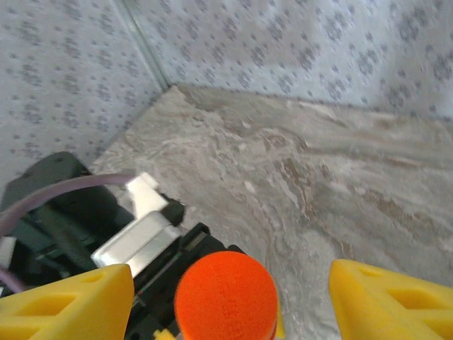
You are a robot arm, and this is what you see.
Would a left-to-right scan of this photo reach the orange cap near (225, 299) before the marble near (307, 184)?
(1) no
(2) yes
(2) yes
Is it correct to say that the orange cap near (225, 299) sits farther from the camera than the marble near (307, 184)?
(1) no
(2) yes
(1) no
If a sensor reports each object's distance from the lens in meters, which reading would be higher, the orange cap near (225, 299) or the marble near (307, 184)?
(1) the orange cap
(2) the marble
(2) the marble
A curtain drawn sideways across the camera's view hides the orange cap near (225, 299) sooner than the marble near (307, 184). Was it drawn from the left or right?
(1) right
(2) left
(2) left
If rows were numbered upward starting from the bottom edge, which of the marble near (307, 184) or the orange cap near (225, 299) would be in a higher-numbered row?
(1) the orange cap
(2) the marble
(2) the marble
